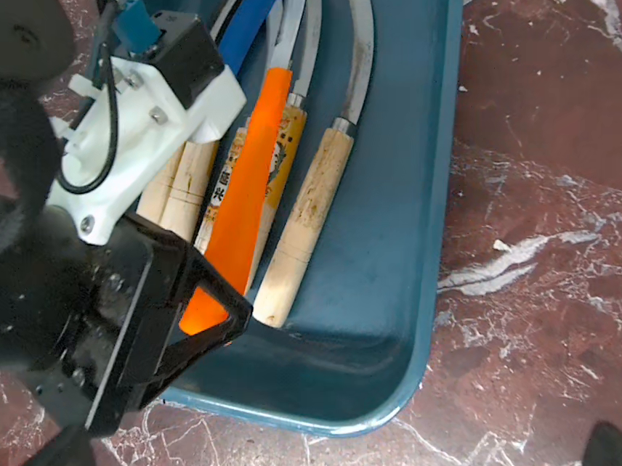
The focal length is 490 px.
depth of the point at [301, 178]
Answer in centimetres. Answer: 35
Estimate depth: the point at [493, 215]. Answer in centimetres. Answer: 31
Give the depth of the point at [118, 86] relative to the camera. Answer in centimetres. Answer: 19
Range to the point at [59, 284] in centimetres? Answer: 18
